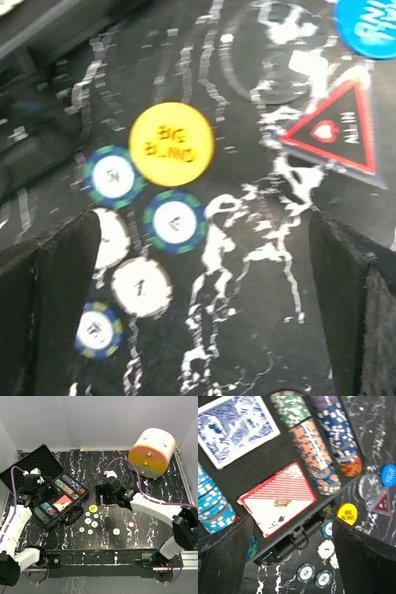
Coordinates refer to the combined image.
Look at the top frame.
1. Distance of the red triangular marker seen at (333, 132) relative to the blue button seen at (386, 8)?
About 7.0 cm
2. Can I get the width of the yellow button seen at (171, 143)?
About 5.2 cm
3. what depth is the yellow button seen at (171, 143) at
About 25.7 cm
